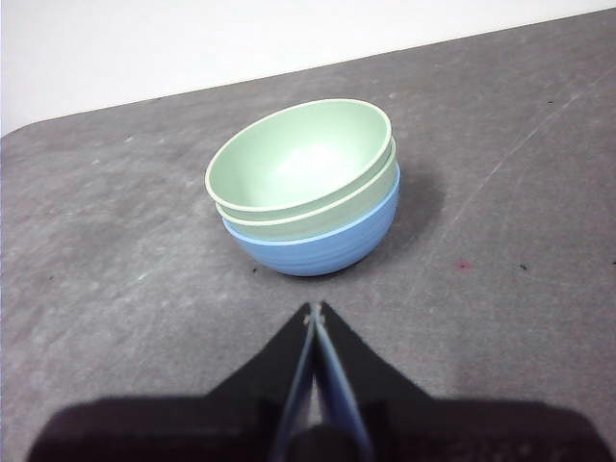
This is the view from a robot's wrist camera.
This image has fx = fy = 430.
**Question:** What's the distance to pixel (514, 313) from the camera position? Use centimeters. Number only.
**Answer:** 25.5

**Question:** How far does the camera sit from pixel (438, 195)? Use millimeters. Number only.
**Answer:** 366

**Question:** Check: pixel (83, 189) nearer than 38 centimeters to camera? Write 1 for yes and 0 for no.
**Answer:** 0

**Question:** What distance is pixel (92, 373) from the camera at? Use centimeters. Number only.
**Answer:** 30.2

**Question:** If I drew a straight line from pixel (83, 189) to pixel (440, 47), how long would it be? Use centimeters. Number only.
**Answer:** 54.6

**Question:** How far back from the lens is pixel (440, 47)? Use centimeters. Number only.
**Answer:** 65.4

